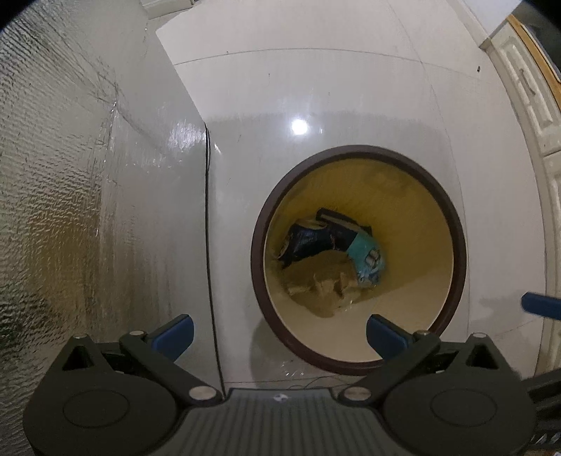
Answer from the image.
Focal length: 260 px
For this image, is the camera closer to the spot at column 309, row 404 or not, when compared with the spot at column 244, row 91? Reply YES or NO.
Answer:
YES
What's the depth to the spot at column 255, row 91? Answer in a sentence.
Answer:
The spot at column 255, row 91 is at a depth of 509 mm.
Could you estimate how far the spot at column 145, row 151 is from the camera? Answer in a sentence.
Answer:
The distance from the camera to the spot at column 145, row 151 comes out to 213 mm.
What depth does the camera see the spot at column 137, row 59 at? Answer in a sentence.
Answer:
Seen from the camera, the spot at column 137, row 59 lies at a depth of 170 mm.
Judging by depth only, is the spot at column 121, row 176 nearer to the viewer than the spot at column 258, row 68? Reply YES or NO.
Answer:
YES
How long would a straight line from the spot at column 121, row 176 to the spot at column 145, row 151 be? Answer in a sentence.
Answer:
A straight line from the spot at column 121, row 176 to the spot at column 145, row 151 would be 56 mm long.
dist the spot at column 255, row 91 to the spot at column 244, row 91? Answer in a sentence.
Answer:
The estimated distance from the spot at column 244, row 91 to the spot at column 255, row 91 is 24 mm.
